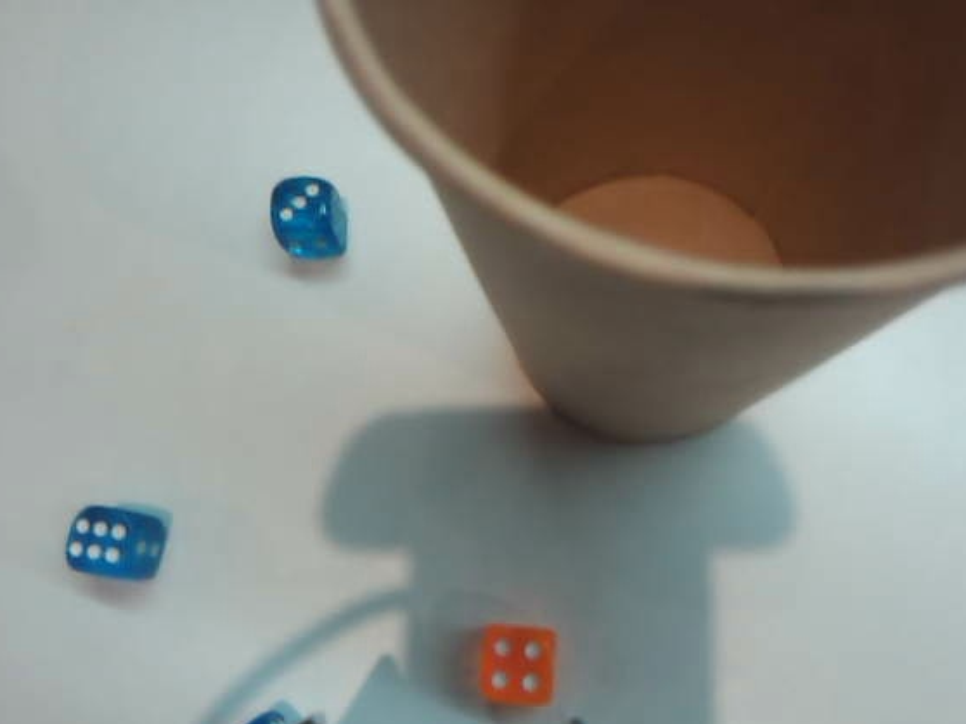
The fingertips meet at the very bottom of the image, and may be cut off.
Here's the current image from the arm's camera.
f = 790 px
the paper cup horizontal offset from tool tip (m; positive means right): 0.038
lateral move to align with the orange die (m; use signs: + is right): 0.009
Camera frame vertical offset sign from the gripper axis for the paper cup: up
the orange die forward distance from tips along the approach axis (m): 0.024
